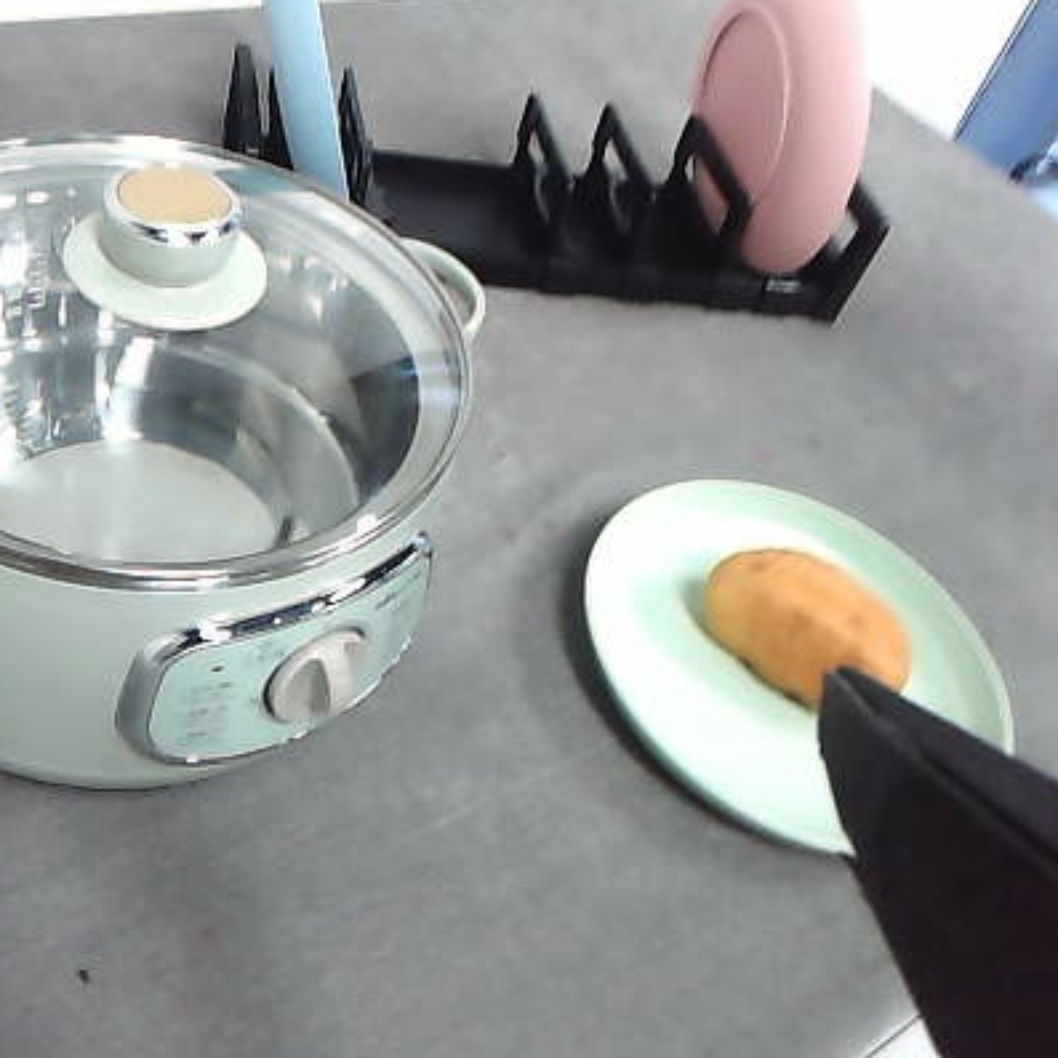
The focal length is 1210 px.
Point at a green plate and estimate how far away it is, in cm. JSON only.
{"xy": [744, 744], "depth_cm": 54.1}
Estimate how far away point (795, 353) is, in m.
0.778
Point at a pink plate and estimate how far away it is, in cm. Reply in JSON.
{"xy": [779, 97], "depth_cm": 70.0}
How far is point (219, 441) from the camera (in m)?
0.566
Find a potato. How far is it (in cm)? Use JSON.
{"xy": [787, 611], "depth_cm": 54.3}
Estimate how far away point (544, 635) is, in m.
0.564
